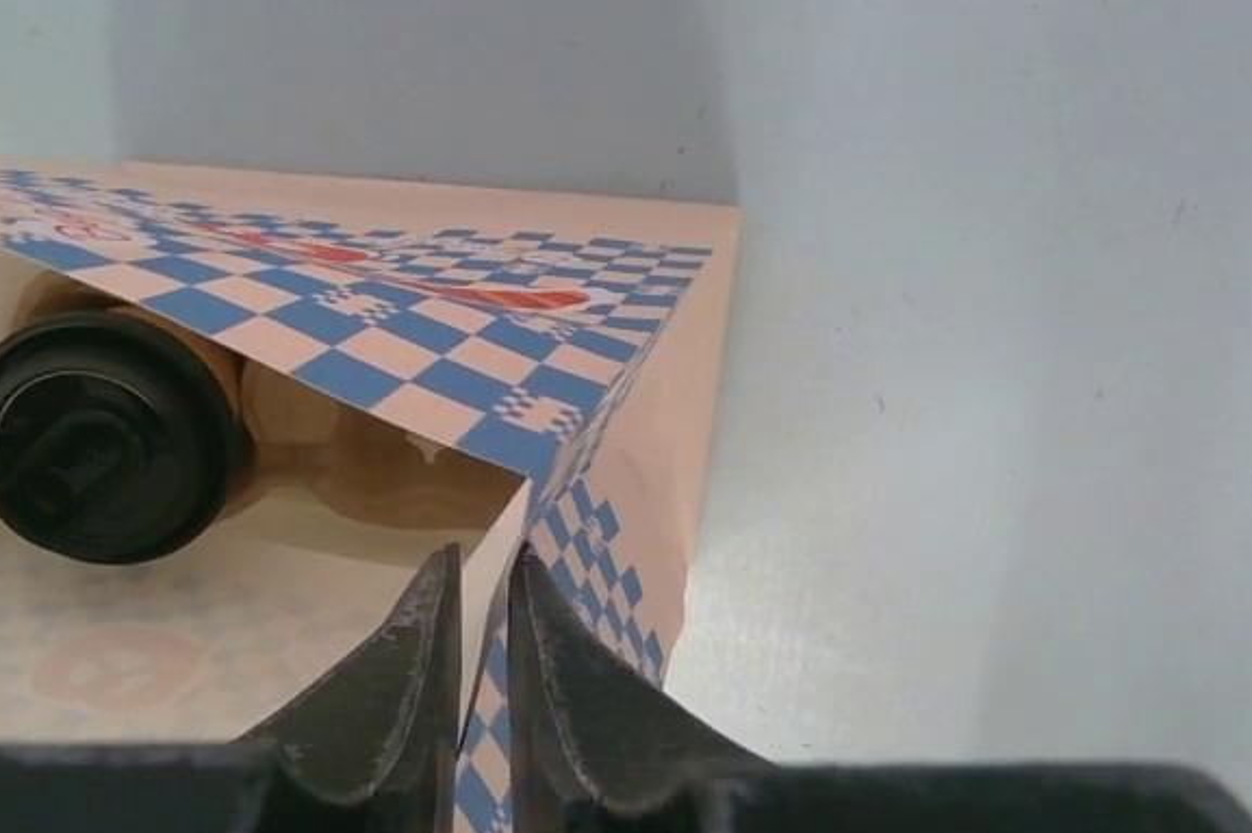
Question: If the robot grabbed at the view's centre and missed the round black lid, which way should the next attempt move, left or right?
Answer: Left.

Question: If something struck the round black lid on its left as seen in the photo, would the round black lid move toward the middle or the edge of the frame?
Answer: The middle.

